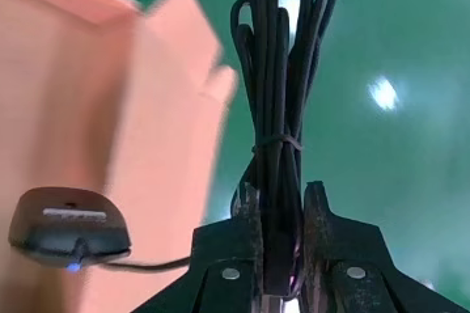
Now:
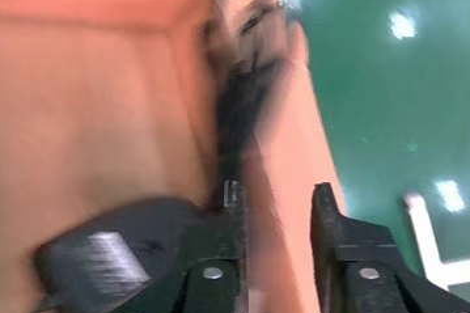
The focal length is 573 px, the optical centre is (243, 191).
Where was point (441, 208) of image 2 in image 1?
hidden
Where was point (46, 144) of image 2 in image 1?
out of view
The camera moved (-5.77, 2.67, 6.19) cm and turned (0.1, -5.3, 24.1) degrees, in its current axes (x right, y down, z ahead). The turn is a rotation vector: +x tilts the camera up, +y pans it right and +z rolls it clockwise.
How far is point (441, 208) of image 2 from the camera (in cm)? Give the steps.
In image 1: hidden, so can't triangulate
Depth ≈ 152.6 cm
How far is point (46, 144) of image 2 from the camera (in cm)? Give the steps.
In image 1: out of view, so can't triangulate
Depth ≈ 29.9 cm
